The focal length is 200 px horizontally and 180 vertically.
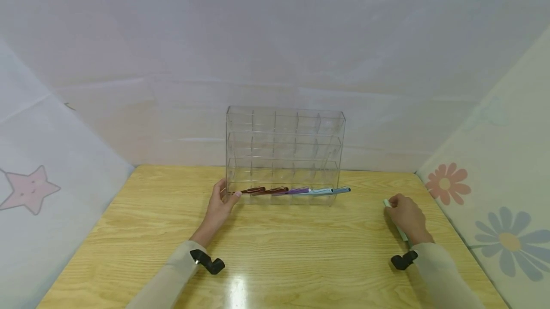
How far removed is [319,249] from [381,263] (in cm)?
15.6

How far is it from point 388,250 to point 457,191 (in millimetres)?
292

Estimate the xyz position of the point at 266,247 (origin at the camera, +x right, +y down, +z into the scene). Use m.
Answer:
(-0.037, 0.260, 0.512)

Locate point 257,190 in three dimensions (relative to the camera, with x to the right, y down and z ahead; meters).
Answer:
(-0.061, 0.104, 0.532)

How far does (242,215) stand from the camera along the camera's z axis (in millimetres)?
568

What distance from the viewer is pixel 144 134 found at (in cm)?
56.2

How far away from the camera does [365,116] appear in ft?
1.887

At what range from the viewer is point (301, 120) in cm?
56.2

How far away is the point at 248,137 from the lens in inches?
23.68

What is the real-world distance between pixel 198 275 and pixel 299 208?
305 mm

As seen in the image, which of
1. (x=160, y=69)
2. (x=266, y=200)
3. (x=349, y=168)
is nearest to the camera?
(x=160, y=69)

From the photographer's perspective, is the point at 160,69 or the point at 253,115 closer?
the point at 160,69

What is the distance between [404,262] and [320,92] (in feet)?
1.598

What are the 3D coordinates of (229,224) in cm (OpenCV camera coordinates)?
(-14.0, 21.0, 54.7)

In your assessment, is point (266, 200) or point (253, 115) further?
point (266, 200)

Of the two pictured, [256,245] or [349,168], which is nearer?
[256,245]

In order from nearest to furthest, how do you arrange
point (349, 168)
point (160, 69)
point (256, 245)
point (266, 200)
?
point (160, 69) < point (256, 245) < point (266, 200) < point (349, 168)

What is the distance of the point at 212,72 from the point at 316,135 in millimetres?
334

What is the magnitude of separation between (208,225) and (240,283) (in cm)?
15.5

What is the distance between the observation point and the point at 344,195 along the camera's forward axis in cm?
64.4

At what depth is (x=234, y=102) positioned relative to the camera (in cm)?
52.0

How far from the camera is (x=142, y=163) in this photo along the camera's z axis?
663mm

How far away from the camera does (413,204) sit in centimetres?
53.9
